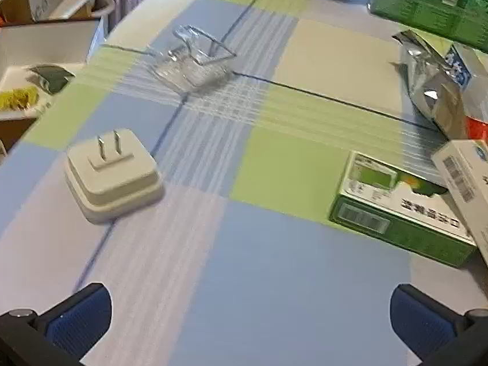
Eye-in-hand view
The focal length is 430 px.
Find the distance between the white-lined tray box at (18, 92) and the camera. (Unit: inches) Leave out the unit.
29
the depth at the green medicine box at (398, 210), in inches? Leave out the unit.
12
At what distance from the camera does the white plug adapter appear, in inches? Leave out the unit.
11
Not the pixel distance, the real one: how far is the green medicine box at (398, 210) from the white-lined tray box at (18, 92), in inches? Leave out the unit.
30
